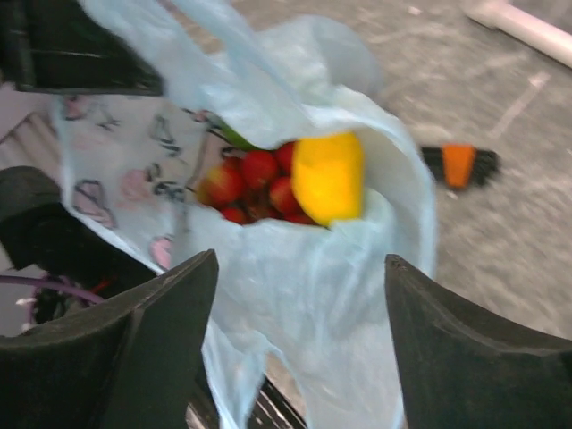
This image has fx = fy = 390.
Not the pixel distance, the real one: how far is point 472,54 from the yellow fruit at 327,177? Answer: 0.277 m
Is the yellow fruit at 327,177 out past 0.2 m from the camera? Return a boolean. Answer: true
the camera and point 46,39 less than 0.5 m apart? Return a boolean. Answer: true
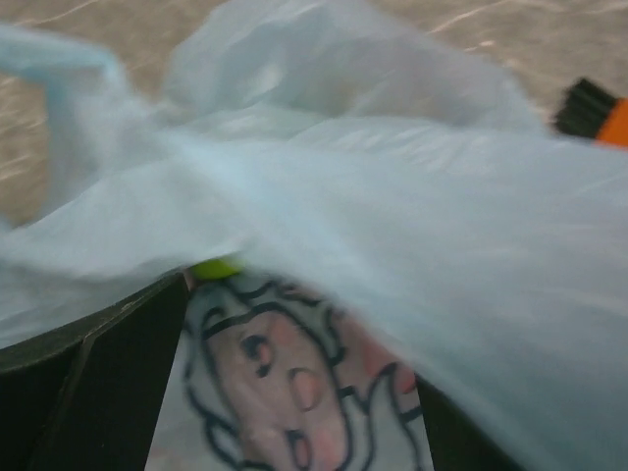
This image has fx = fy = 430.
Not the pixel distance, the real one: how far is point 498,106 from point 178,392? Answer: 0.237 m
Is point 163,429 out past 0.096 m from the camera? Return a boolean. Answer: true
the camera and point 512,74 less than 0.1 m apart? Return a boolean. Answer: false
